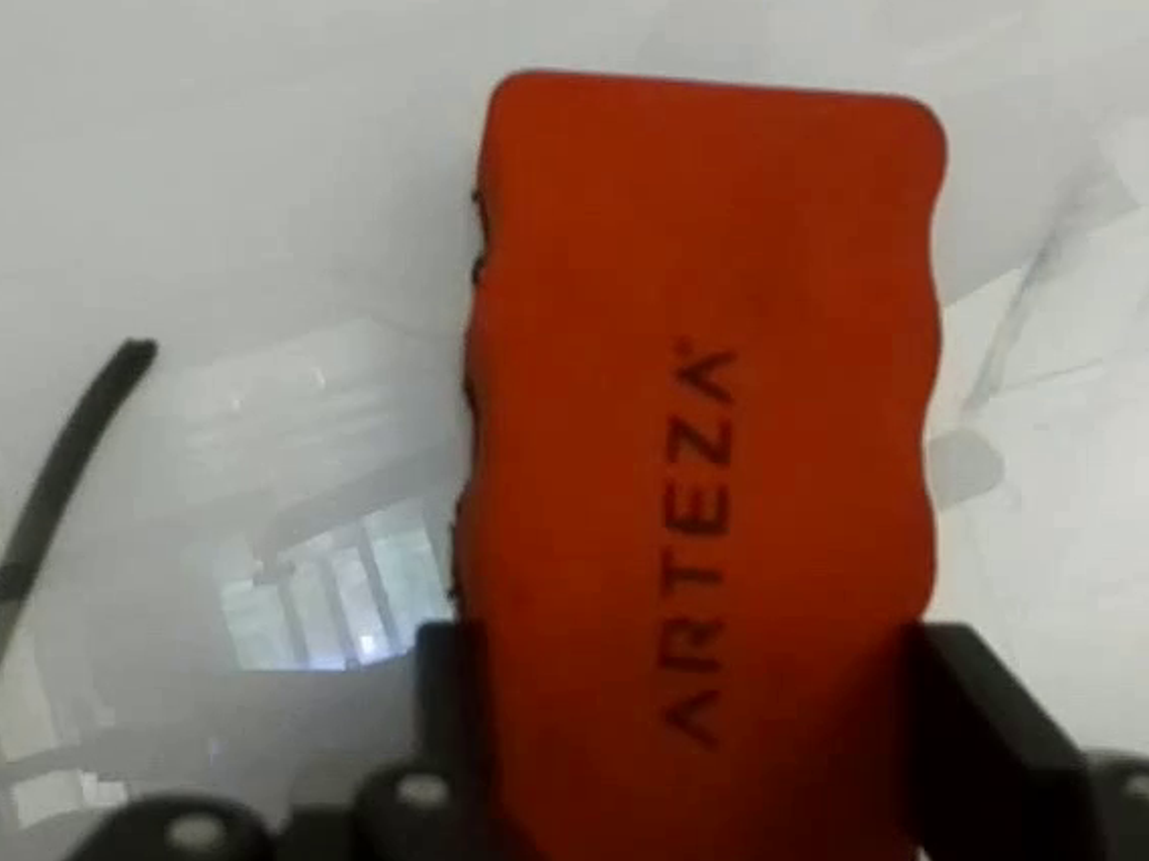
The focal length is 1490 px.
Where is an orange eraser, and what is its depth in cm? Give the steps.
Position in the image: (713, 484)
Endpoints: (458, 552), (935, 559)
Size in the image = √((935 − 458)² + (559 − 552)²) = 477 px
True size ≈ 5.3 cm
Distance = focal length × true size / size in the image = 1490 × 5.3 / 477 = 16.6 cm
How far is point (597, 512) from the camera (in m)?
0.164
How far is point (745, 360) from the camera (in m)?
0.167
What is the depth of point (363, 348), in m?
0.201
